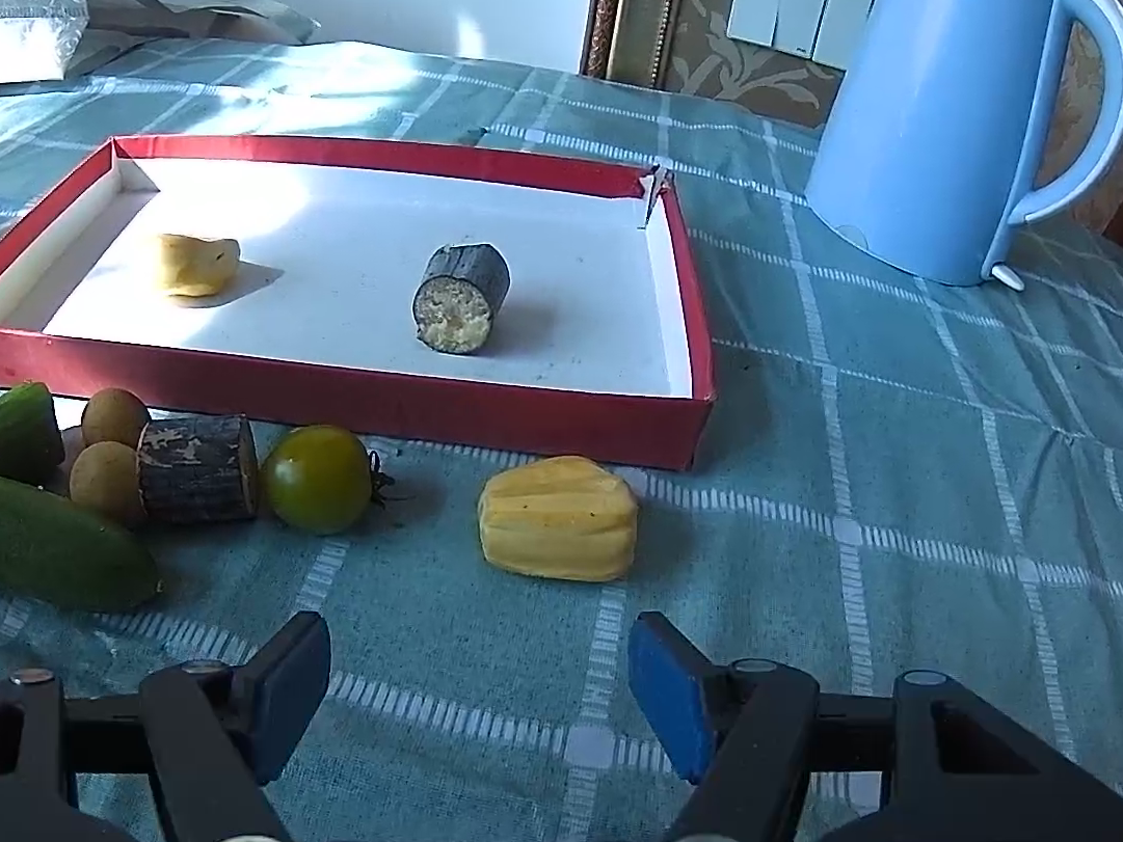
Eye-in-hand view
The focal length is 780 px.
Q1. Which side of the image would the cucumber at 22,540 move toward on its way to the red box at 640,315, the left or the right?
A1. right

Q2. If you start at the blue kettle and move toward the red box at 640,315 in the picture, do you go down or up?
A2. down

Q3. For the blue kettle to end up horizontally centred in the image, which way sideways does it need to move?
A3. left

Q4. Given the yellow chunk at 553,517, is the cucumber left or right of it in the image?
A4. left

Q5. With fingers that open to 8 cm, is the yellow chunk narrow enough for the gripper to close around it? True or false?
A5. true

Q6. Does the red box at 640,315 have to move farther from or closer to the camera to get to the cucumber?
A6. closer

